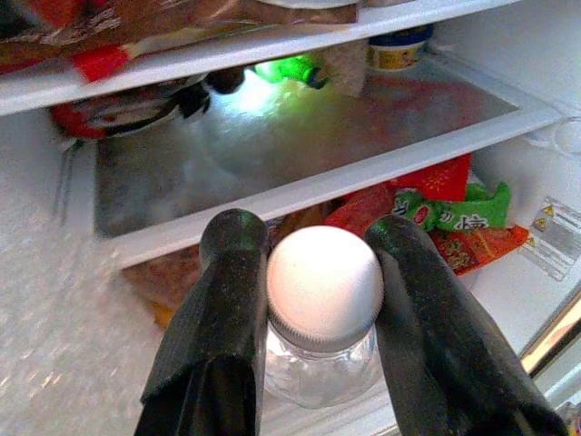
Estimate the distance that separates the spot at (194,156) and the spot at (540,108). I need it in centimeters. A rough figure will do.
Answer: roughly 43 centimeters
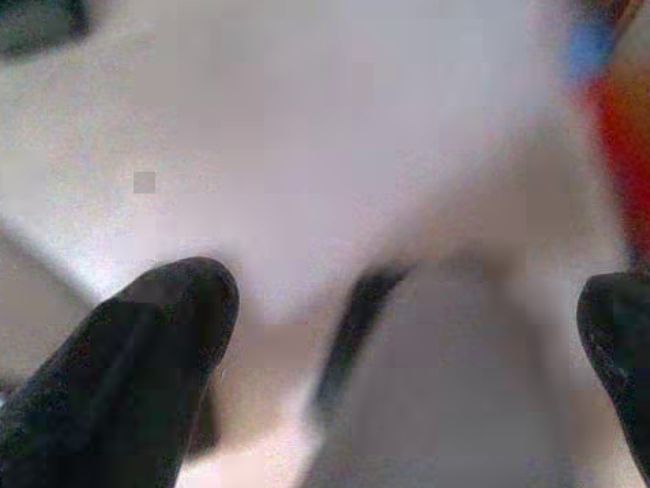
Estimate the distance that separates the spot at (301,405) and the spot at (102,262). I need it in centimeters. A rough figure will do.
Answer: roughly 27 centimeters
